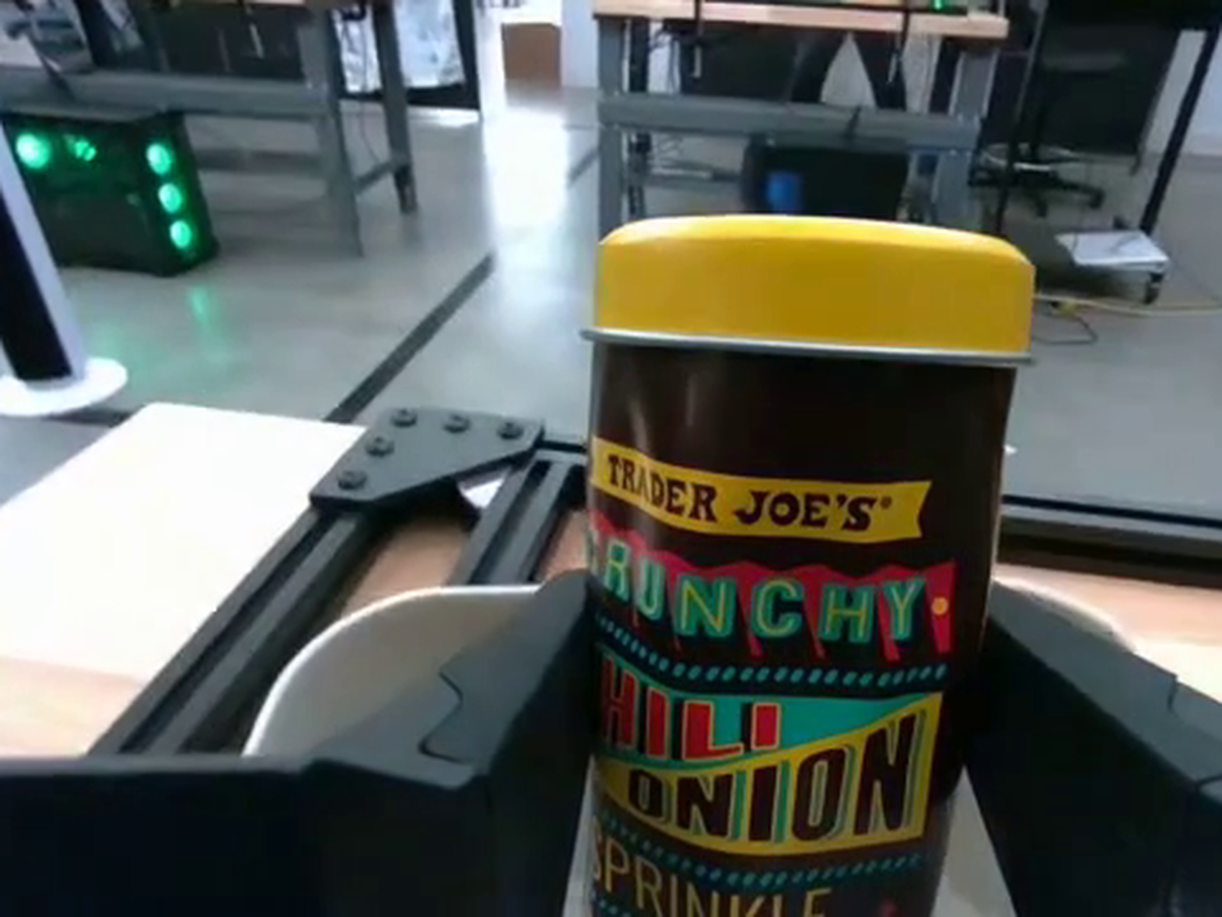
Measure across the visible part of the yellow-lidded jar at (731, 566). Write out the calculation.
Real span ≈ 4.1 cm
Endpoints: (589, 566), (991, 566)
Apparent span = 991 - 589 = 402 px
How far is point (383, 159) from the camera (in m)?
3.952
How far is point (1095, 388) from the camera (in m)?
2.463
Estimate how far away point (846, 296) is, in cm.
7.2
